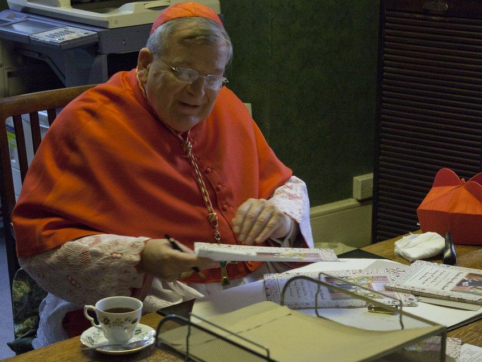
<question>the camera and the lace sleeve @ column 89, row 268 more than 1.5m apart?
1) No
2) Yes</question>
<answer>2</answer>
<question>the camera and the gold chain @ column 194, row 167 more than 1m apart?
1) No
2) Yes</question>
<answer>2</answer>
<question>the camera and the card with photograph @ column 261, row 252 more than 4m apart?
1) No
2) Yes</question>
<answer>1</answer>
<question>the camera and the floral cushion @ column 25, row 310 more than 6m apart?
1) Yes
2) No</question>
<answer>2</answer>
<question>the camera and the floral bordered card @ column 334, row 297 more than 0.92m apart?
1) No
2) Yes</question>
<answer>2</answer>
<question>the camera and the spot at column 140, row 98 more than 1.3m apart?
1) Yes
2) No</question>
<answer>1</answer>
